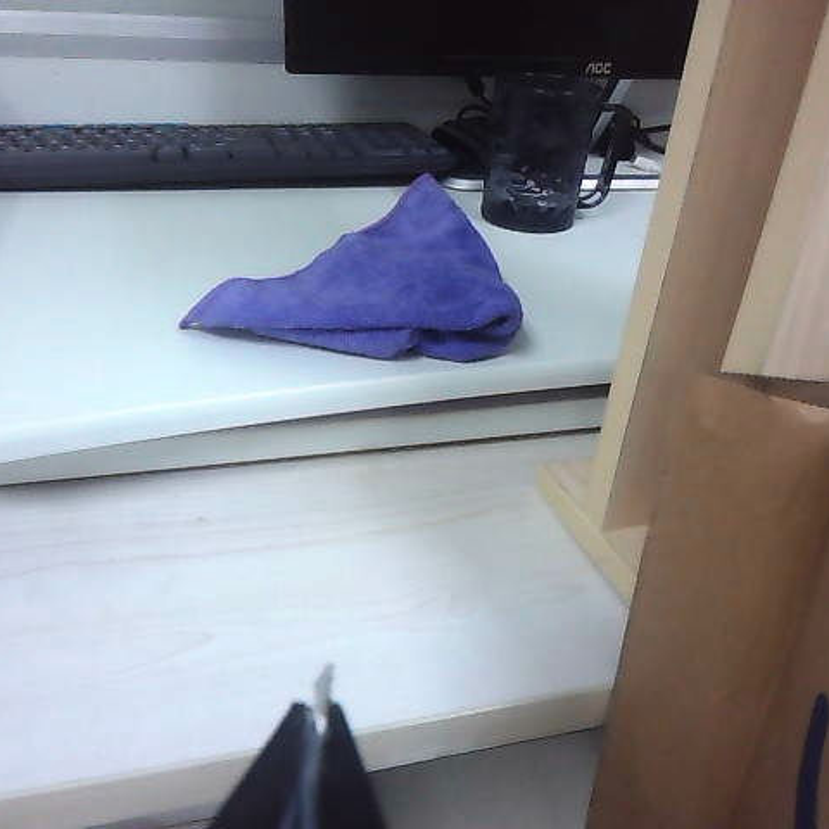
**fingertips to the white board at pixel (140,382) under 55 centimeters? Return a boolean.**
true

